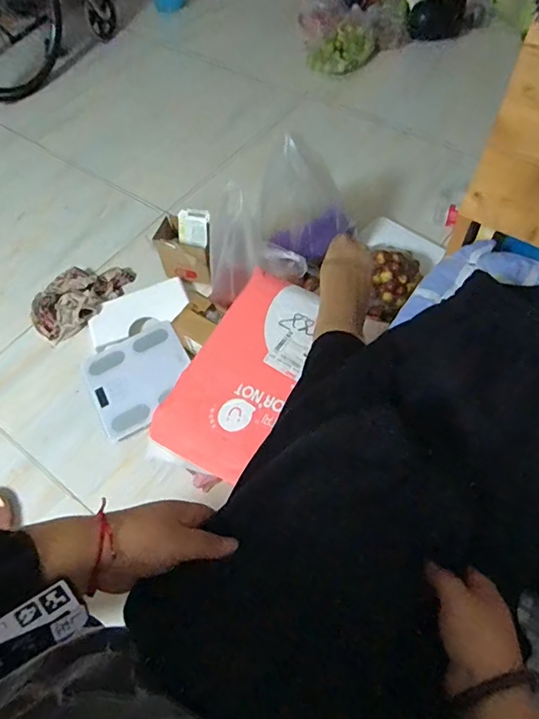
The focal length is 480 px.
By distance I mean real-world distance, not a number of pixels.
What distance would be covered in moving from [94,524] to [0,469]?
893 mm

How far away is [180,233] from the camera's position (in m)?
1.314

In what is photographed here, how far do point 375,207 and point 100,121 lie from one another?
1164 millimetres

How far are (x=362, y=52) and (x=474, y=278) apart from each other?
1.587 metres

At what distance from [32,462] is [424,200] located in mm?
1312

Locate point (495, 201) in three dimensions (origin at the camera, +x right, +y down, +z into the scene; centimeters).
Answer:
(33.6, -23.4, 70.9)

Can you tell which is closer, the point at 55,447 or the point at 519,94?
the point at 519,94

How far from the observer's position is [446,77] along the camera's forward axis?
1712mm

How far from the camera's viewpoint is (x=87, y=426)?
1136 mm

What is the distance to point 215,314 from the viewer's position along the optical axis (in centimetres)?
115.8

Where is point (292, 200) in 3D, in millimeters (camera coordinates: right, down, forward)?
(55, -388, 1169)

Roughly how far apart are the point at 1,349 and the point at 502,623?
1310mm

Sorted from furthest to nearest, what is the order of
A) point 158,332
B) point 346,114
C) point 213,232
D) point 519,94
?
point 346,114, point 158,332, point 213,232, point 519,94

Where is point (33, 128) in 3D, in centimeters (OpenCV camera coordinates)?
(-92.0, -89.9, 186.1)

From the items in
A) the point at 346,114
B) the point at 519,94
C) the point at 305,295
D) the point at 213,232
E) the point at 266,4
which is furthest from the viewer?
the point at 266,4

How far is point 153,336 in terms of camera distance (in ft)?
4.115

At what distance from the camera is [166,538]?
0.382 metres

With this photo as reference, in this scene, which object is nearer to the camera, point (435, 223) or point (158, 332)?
point (158, 332)

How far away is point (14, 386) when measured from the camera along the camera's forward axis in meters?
1.227

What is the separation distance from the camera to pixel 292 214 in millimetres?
1186

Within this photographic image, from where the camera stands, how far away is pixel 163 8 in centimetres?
211.9

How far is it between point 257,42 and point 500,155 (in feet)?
5.486
